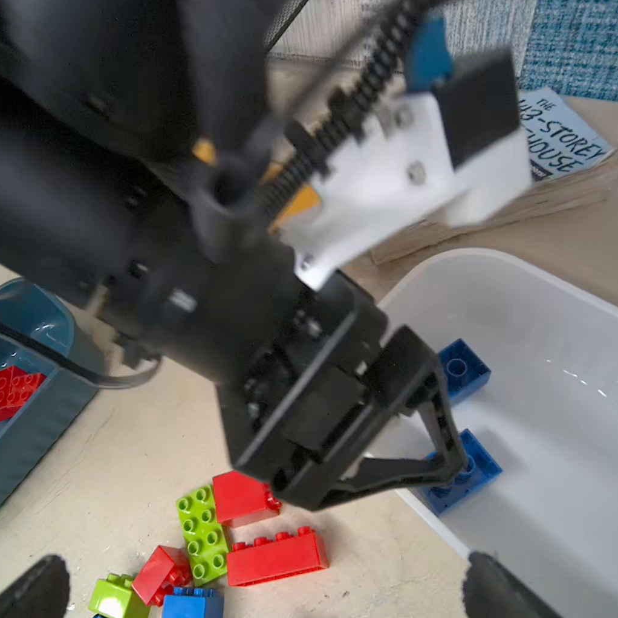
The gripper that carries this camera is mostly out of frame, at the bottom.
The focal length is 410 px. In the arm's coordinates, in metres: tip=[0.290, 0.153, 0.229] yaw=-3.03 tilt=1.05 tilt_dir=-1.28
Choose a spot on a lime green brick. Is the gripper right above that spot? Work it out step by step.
Lime green brick: pixel (207, 542)
Where the gripper would land: (363, 613)
Offset right in the image ~ -0.113 m
Offset up in the image ~ 0.044 m
Image right, in the arm's axes = (cos(yaw), sin(yaw)) = (cos(-3.03), sin(-3.03)) = (-0.994, -0.111)
Image up, in the arm's axes = (-sin(yaw), cos(yaw)) = (0.111, -0.994)
Move = offset right * image right + offset up * image up = -0.113 * (-0.994, -0.111) + 0.044 * (0.111, -0.994) = (0.117, -0.031) m
Goal = tip + move = (0.290, 0.153) + (0.117, -0.031) = (0.407, 0.122) m
Distance to move = sqrt(0.117**2 + (-0.031)**2) = 0.121 m
Lined up (within 0.02 m)? 0.121 >= 0.02, so no
